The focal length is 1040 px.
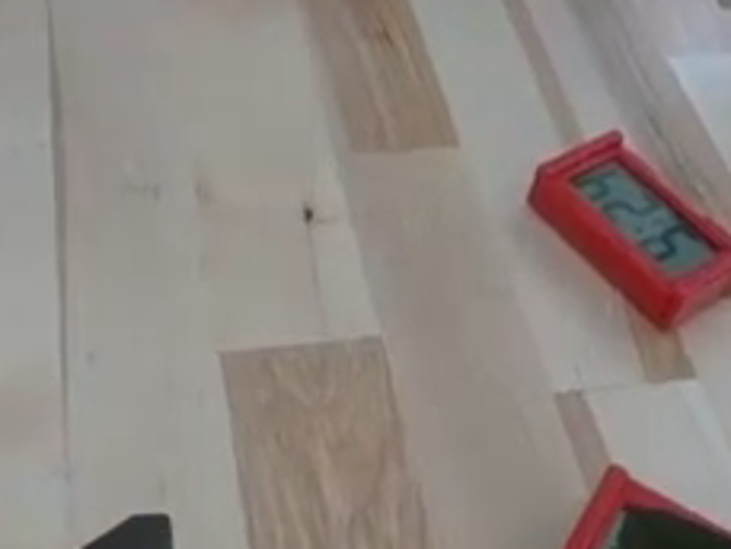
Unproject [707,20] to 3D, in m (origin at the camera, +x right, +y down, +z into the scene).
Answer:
(0.130, -0.096, 0.414)

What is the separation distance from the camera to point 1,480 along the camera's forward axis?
10.15 inches

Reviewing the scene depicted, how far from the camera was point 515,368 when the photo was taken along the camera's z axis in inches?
11.67

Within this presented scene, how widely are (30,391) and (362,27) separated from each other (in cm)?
19.1

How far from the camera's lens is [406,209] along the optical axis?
334 mm

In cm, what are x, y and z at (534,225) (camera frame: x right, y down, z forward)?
(5.3, -1.5, 33.4)

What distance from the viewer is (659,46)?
40.0cm

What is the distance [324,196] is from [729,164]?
0.14m

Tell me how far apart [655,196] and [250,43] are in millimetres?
153

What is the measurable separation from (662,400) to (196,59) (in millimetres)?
198

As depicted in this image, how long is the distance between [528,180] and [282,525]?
15.0 centimetres

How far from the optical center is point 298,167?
1.121 ft

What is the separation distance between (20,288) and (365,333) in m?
0.10

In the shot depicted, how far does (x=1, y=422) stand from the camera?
269mm

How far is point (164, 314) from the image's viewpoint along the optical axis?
29.7 cm

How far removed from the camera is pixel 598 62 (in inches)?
15.42

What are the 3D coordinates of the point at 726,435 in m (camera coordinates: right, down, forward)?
(0.100, 0.045, 0.288)

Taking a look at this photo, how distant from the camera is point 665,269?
1.024 feet
